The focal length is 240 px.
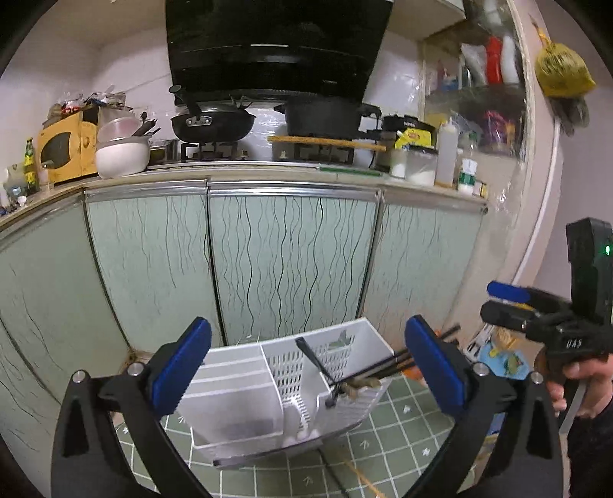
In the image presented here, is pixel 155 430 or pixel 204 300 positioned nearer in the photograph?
pixel 155 430

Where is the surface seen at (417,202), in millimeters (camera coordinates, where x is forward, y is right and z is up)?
(607, 312, 148)

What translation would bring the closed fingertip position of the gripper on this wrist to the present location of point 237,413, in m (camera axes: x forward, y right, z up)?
(0.059, -0.070, -0.125)

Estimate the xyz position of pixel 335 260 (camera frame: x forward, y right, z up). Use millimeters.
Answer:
(666, 81, -17)

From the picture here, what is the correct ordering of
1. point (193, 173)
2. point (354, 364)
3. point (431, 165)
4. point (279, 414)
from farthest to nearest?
point (431, 165) > point (193, 173) > point (354, 364) > point (279, 414)

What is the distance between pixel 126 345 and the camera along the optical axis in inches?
28.33

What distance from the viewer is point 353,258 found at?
67.0 cm

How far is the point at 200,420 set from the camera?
181 mm

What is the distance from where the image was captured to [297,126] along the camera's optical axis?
743mm

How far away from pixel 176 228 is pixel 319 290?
45.3 cm

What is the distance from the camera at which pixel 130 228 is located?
0.542 meters

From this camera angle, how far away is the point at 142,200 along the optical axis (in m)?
0.517

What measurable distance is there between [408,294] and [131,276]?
36.35 inches

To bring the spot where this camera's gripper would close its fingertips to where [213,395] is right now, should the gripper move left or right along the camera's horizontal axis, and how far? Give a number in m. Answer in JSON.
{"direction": "left", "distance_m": 0.084}

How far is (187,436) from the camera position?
249mm

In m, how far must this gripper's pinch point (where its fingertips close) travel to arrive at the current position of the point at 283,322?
0.643

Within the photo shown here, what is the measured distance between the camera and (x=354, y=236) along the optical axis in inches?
25.23

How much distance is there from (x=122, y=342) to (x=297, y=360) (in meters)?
0.882

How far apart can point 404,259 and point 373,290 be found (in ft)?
0.447

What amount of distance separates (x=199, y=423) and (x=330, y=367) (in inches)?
7.48

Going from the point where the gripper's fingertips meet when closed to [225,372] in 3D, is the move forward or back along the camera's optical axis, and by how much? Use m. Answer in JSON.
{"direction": "forward", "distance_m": 0.067}

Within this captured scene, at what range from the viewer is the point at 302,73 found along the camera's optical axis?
2.616 feet

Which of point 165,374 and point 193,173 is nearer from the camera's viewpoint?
point 165,374

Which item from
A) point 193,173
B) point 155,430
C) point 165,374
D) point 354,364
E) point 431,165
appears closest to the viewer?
point 155,430

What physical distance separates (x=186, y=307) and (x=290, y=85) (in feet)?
3.257

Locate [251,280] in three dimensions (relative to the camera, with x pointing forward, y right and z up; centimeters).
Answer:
(66.1, -15.8, -7.3)

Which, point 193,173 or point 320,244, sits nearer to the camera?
point 193,173
